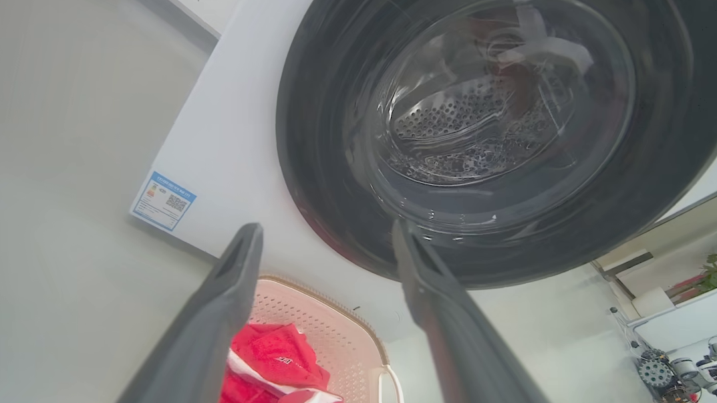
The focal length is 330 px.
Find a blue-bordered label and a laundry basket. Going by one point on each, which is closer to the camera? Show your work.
Blue-bordered label: pixel (165, 200), depth ≈ 49.0 cm
Laundry basket: pixel (347, 345), depth ≈ 59.0 cm
Comparison: 49.0 < 59.0
Closer to the camera: blue-bordered label
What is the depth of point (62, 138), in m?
0.569
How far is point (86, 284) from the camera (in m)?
0.458
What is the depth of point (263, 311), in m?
0.541
